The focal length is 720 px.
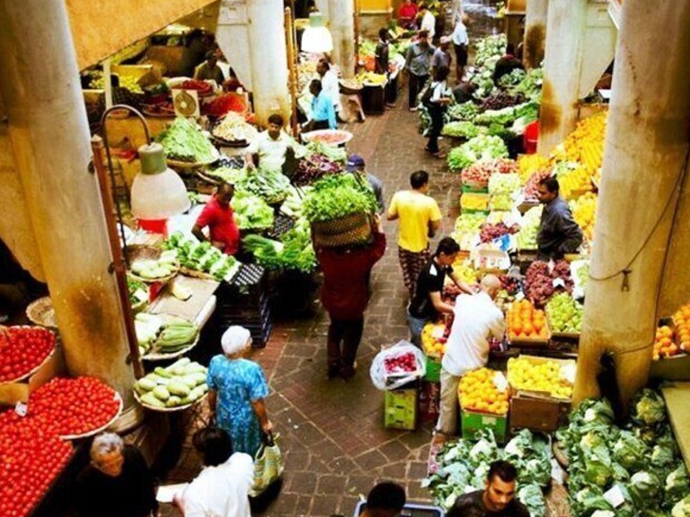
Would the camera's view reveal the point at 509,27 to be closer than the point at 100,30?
No

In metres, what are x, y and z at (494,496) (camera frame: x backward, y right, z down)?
(-4.77, 0.99, 1.58)

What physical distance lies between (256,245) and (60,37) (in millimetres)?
4299

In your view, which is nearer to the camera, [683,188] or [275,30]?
[683,188]

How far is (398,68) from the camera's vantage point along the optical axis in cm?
1973

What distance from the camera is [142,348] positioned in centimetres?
717

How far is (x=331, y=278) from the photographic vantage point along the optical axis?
782cm

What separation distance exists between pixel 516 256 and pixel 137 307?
4.70 m

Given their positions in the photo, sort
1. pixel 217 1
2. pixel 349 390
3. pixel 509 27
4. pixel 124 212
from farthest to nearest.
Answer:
pixel 509 27
pixel 217 1
pixel 124 212
pixel 349 390

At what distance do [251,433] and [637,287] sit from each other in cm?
358

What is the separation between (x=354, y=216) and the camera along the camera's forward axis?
7.51m

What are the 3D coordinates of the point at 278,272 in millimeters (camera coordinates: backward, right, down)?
(-9280, -851, 183)

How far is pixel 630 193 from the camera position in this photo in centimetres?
567

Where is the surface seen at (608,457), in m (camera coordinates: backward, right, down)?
(-5.99, 2.21, 1.67)

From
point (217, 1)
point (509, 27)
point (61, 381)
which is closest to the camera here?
point (61, 381)

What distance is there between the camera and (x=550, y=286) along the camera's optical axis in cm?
796

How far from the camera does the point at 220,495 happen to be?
5.04 meters

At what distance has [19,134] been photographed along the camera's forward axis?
5496 millimetres

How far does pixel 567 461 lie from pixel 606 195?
243 centimetres

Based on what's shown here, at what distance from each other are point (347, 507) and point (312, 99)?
9.74 meters

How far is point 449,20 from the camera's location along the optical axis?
94.9 feet

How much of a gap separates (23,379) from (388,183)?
867cm

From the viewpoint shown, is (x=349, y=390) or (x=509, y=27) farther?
(x=509, y=27)
